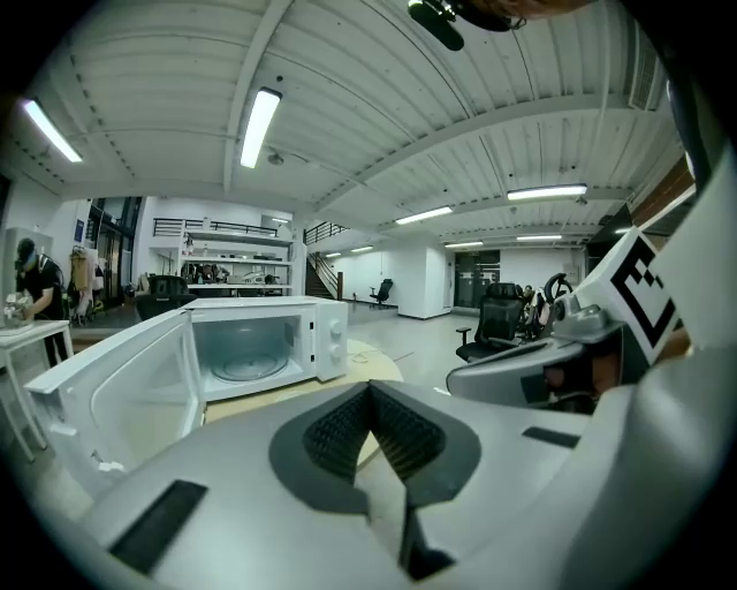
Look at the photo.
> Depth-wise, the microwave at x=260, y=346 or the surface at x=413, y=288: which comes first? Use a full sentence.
Of the microwave at x=260, y=346 and the surface at x=413, y=288, the shallower in depth is the microwave at x=260, y=346.
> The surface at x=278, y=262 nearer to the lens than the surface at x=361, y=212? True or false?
True
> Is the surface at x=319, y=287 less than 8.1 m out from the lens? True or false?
True
